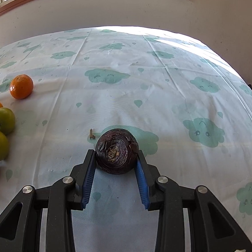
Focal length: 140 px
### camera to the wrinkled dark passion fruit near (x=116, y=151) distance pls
about 4.1 inches

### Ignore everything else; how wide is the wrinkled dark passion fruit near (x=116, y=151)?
about 1.4 inches

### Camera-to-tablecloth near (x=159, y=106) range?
about 6.7 inches

